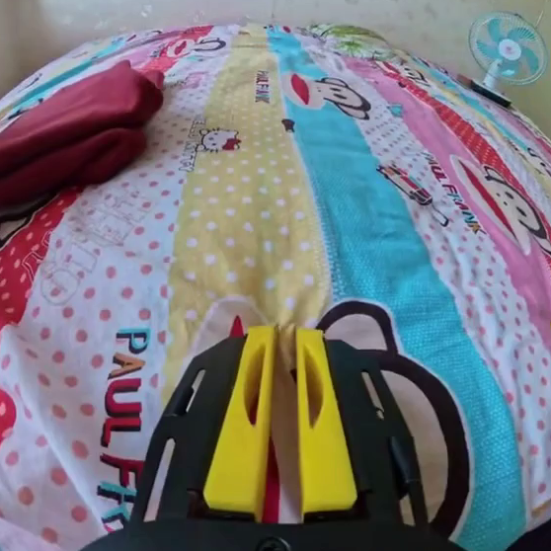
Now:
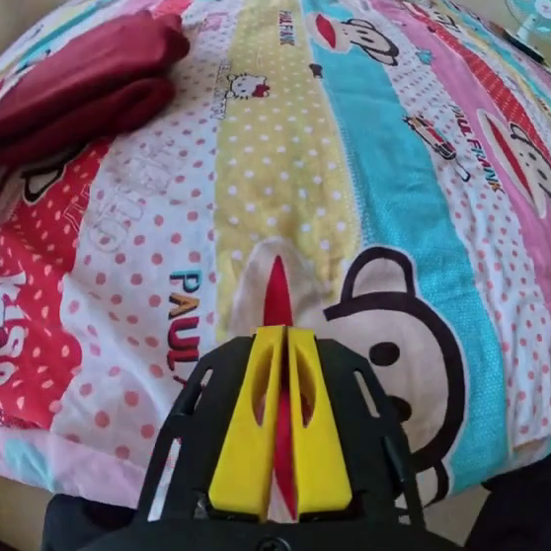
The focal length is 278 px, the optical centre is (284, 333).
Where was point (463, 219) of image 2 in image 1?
[446, 264]
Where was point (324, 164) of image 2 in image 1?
[292, 214]
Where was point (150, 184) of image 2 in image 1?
[108, 234]
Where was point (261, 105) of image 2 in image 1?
[230, 157]
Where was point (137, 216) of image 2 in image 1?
[90, 267]
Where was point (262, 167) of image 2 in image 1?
[225, 218]
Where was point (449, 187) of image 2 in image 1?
[428, 232]
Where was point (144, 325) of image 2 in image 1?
[82, 389]
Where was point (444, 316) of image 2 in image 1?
[435, 371]
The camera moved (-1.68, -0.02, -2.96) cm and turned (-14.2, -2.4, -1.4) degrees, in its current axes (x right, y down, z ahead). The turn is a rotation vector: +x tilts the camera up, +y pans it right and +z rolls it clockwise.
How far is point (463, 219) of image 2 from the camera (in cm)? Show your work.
Match in image 1: (446, 264)
Lens distortion: too large to triangulate
Depth ≈ 22.6 cm
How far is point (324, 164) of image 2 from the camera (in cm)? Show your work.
Match in image 1: (292, 214)
Lens distortion: too large to triangulate
Depth ≈ 21.7 cm
